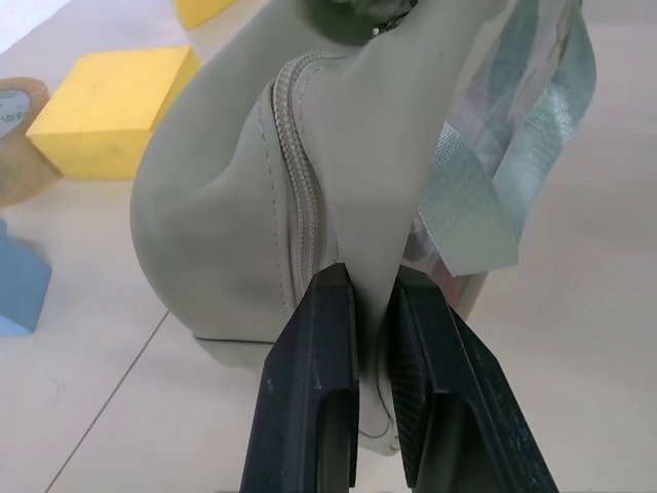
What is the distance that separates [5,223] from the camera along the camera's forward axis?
12.18 inches

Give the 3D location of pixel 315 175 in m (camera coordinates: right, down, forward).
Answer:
(-0.003, -0.017, 0.093)

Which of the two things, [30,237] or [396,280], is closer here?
[396,280]

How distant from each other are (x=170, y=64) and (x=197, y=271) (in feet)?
0.851

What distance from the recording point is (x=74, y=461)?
21.0 cm

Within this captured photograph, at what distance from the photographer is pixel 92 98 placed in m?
0.306

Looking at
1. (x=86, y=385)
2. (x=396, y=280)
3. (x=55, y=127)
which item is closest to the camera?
(x=396, y=280)

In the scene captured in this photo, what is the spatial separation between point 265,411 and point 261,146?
0.200 feet

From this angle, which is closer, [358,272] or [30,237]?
[358,272]

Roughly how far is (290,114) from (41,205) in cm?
32.0

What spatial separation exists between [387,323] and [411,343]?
1.2cm

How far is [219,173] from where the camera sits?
113 millimetres

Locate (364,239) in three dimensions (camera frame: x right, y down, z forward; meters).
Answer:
(0.007, -0.002, 0.080)

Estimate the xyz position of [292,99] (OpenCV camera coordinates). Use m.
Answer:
(-0.009, -0.034, 0.092)

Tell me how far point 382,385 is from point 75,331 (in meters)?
0.243

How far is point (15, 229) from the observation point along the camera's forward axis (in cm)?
31.3

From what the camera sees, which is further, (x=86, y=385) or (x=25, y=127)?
(x=25, y=127)

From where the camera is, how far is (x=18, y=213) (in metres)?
0.323

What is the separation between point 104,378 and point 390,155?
230 millimetres

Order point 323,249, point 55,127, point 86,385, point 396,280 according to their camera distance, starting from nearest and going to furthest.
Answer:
point 396,280 → point 323,249 → point 86,385 → point 55,127

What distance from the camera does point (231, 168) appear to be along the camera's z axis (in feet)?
0.344

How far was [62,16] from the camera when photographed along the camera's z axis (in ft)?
1.671

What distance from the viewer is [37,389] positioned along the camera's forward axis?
0.235 m
